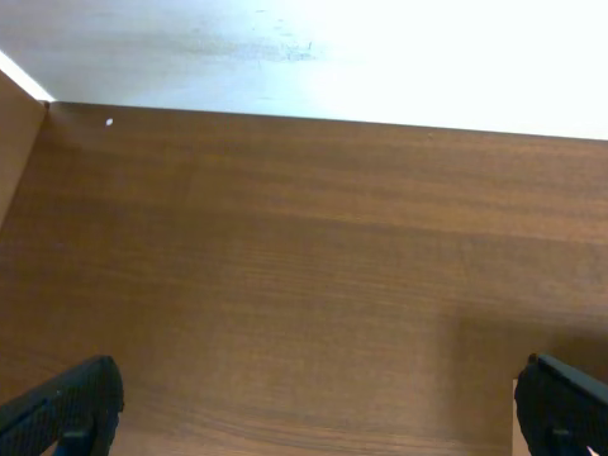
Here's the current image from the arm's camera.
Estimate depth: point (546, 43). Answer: I'd say 15.7 inches.
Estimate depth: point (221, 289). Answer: I'd say 20.5 inches.
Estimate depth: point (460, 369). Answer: I'd say 18.1 inches.
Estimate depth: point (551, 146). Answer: I'd say 21.2 inches.
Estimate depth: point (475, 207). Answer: I'd say 20.5 inches.
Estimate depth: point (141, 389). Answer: I'd say 19.3 inches.
